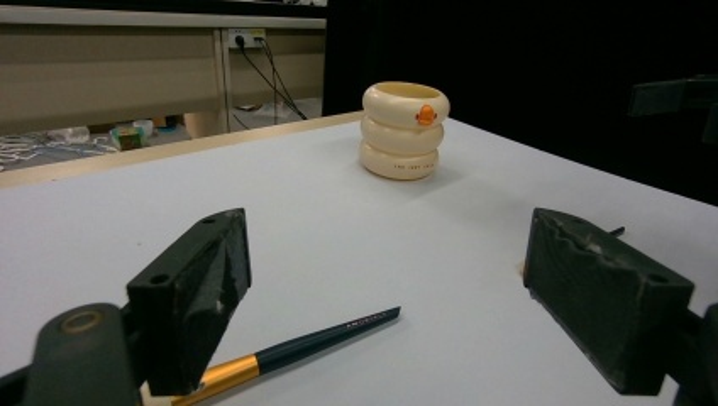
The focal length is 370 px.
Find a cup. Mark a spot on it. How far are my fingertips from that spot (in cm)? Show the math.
Where the fingertips would meet: pixel (390, 227), depth ~ 11.4 cm
Cup: pixel (407, 107), depth ~ 39.8 cm
Forward = object depth - fingertip depth = 39.8 - 11.4 = 28.4 cm
Right of the fingertips ~ 4.3 cm
Down from the fingertips ~ -11.1 cm
Straight-line distance = sqrt(forward**2 + right**2 + down**2) = sqrt(28.4**2 + 4.3**2 + (-11.1)**2) = 30.8 cm
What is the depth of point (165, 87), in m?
1.57
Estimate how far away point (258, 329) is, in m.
0.24
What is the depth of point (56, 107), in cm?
137.7
